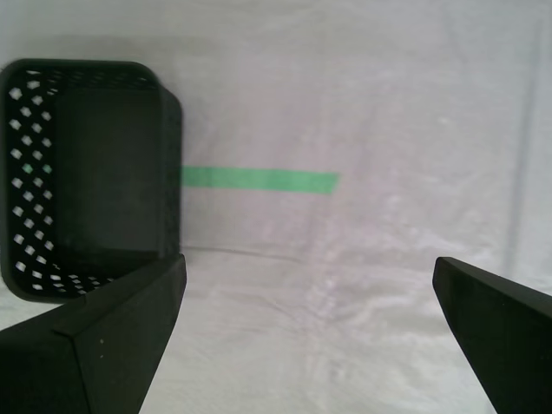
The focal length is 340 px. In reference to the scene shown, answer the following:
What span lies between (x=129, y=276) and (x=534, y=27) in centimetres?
36.4

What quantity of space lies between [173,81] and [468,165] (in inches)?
10.95

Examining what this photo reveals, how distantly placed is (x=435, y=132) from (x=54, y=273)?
1.226ft

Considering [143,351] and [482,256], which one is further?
[482,256]

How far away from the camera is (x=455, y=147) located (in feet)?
0.964

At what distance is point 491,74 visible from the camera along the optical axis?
28.5cm

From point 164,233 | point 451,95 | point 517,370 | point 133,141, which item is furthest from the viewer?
point 133,141

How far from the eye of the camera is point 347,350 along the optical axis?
0.318 m

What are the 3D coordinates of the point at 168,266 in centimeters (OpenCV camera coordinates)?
(-3.0, 1.7, 9.3)

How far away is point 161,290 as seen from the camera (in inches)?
3.46

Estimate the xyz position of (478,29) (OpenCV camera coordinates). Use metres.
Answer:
(0.175, -0.154, 0.283)

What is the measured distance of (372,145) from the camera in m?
0.300

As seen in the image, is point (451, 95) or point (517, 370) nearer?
point (517, 370)

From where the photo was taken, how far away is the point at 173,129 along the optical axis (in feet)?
0.921

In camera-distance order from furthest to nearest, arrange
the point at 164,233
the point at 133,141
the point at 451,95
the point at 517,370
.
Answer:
the point at 133,141
the point at 451,95
the point at 164,233
the point at 517,370

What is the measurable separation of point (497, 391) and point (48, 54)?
0.400 meters

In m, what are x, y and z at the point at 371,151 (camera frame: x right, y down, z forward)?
(0.086, -0.050, 0.301)

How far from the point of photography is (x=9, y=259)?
0.275 meters

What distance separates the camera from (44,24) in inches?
12.18

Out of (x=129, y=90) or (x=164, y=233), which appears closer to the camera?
(x=164, y=233)

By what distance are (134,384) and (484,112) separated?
0.327 meters

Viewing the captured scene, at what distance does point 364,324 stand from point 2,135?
0.348m

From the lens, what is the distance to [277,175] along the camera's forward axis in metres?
0.309
